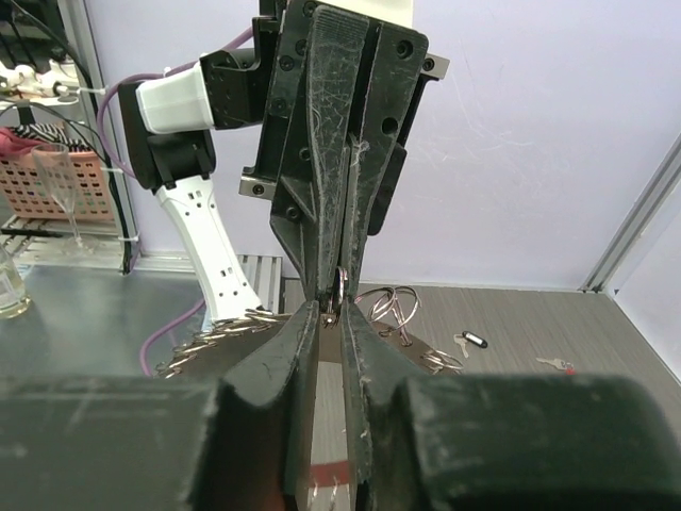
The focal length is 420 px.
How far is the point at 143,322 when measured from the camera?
0.710 m

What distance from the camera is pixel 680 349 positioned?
76.2cm

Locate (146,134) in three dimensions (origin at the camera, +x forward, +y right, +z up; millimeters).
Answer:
(475, -216, 144)

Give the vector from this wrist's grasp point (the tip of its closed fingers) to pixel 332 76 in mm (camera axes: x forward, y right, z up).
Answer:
(19, 1, 92)

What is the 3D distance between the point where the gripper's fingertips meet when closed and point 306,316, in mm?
27

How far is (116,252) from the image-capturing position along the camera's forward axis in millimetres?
838

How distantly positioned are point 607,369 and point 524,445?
875 millimetres

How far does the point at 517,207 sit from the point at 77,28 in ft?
2.636

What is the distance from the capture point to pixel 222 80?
310 millimetres

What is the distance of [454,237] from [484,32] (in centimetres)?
38.7

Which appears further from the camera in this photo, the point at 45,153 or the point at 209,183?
the point at 45,153

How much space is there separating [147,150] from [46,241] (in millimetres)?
526

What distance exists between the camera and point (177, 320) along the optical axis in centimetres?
71.7

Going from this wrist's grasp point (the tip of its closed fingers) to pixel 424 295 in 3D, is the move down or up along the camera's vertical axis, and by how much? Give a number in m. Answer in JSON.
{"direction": "down", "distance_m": 0.053}

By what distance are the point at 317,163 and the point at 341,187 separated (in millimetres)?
13

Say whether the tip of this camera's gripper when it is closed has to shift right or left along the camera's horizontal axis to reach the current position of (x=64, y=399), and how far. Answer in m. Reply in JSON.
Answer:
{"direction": "left", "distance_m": 0.020}

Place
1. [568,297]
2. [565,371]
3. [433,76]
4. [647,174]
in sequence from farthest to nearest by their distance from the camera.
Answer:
1. [568,297]
2. [647,174]
3. [565,371]
4. [433,76]

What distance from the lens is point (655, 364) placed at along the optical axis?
76.7 cm

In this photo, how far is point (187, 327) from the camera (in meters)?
0.712

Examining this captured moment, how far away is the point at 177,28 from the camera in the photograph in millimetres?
601

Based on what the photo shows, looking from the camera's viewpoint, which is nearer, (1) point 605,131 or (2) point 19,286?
(2) point 19,286

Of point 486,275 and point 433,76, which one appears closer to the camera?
point 433,76

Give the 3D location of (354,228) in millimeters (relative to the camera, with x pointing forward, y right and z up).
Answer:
(165, 8, 13)

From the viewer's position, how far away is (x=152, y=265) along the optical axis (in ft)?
2.687

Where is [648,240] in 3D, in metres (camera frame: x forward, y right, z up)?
(0.839, 0.637, 0.041)

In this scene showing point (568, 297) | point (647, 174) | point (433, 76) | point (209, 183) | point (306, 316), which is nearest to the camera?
point (306, 316)
